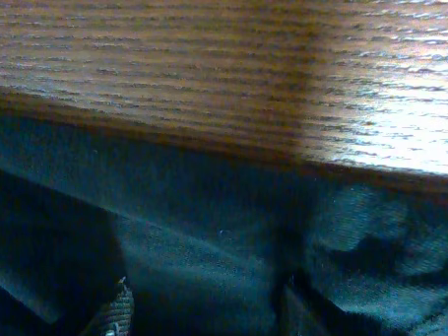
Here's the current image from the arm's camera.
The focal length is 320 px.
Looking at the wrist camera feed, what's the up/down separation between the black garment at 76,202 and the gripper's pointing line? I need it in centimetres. Up: 2.5 centimetres.
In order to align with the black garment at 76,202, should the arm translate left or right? Left.
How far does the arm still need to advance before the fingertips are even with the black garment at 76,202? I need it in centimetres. ~1.0 centimetres.
